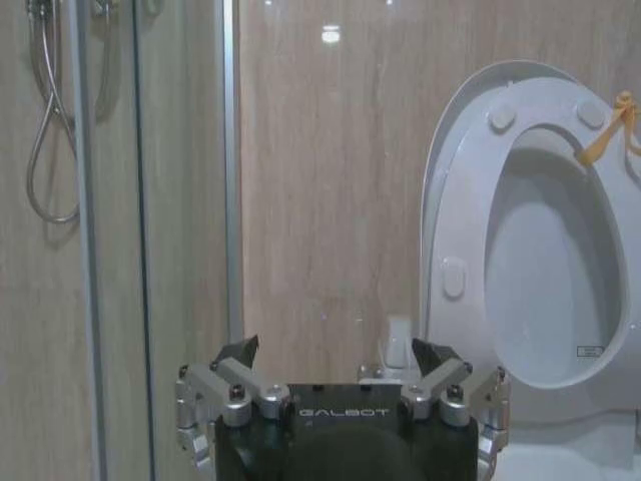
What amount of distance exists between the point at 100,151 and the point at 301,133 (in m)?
0.498

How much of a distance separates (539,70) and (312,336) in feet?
2.134

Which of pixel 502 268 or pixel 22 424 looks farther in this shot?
pixel 22 424

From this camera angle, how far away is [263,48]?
0.840 m

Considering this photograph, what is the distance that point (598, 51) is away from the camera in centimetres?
75.3

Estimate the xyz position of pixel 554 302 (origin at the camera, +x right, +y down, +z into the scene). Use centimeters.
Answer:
(39.6, 7.2, 55.2)

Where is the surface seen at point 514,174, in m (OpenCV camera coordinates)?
(0.321, -0.090, 0.542)

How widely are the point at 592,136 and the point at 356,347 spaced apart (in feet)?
1.966

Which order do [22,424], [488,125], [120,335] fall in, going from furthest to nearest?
[22,424]
[488,125]
[120,335]

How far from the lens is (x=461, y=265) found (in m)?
0.488

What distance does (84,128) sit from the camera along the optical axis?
42.3 centimetres

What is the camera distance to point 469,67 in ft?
2.638

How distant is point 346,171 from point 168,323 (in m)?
0.502

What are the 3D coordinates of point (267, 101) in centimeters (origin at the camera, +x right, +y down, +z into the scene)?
(-14.6, -28.3, 84.9)

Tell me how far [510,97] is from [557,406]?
351mm

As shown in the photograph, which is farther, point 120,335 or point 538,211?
point 538,211

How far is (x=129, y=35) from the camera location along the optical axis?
0.466 metres

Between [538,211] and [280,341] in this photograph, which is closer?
[538,211]

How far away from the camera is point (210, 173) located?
0.748 m

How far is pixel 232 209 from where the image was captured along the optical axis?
0.847 metres

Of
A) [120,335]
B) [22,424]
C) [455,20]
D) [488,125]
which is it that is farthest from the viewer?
[22,424]

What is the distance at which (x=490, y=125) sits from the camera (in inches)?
19.90

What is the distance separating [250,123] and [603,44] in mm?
859
